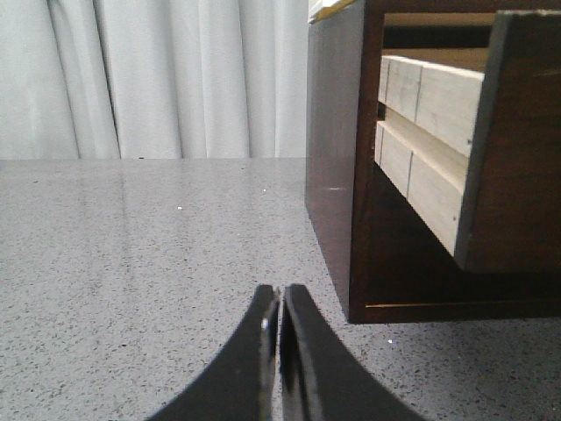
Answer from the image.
**How far from the camera would you say the point at x=346, y=208 is?
[1] 28.6 cm [2] 246.6 cm [3] 120.3 cm [4] 58.7 cm**
1

**How far from the camera would you say the point at x=427, y=326 is?
[1] 29.6 cm [2] 15.6 cm**
1

**How far from the camera would you say the point at x=184, y=271 is?
[1] 17.5 cm [2] 169.4 cm [3] 79.5 cm [4] 37.3 cm**
4

**How far from the camera would you say the point at x=82, y=228 is?
[1] 46.5 cm [2] 98.5 cm**
1

